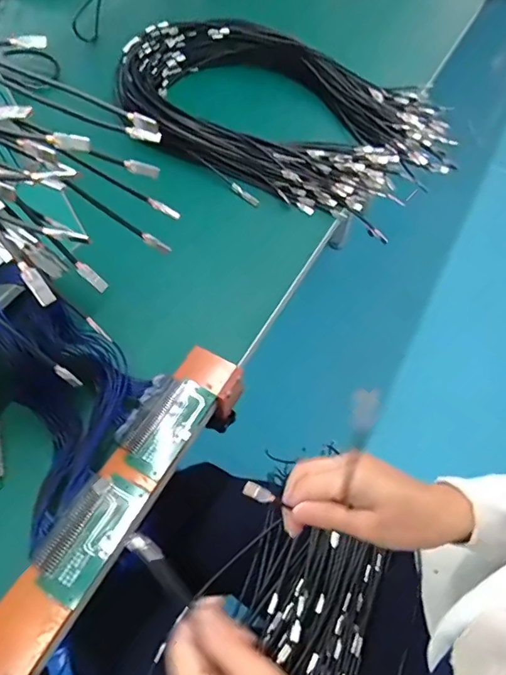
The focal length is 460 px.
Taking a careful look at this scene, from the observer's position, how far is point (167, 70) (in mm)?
769

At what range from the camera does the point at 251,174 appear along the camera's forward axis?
63.8cm

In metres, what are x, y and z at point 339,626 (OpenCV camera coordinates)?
(0.083, 0.276, 0.444)

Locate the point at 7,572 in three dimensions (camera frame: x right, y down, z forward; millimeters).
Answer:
(-228, 218, 430)

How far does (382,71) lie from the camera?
1266 millimetres

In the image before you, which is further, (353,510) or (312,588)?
(312,588)

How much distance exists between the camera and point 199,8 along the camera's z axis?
1.32m

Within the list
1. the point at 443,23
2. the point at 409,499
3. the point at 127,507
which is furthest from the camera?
the point at 443,23

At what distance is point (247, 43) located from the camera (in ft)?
2.60

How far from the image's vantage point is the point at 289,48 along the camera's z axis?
2.508 ft

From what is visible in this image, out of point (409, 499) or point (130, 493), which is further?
point (130, 493)

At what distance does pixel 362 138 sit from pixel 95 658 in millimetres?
780

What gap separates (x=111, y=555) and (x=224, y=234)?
422mm

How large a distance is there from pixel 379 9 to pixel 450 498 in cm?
120.5

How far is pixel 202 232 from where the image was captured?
64.0 cm

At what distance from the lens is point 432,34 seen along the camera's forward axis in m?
1.06

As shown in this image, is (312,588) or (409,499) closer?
(409,499)

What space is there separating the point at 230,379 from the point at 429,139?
0.50 meters

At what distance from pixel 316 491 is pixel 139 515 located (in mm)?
156

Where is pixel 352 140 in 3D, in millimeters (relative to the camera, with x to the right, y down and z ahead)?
(159, -314, 740)

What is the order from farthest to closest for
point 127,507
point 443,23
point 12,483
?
point 443,23
point 12,483
point 127,507

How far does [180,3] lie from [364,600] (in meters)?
1.51

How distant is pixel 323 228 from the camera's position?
0.63 m
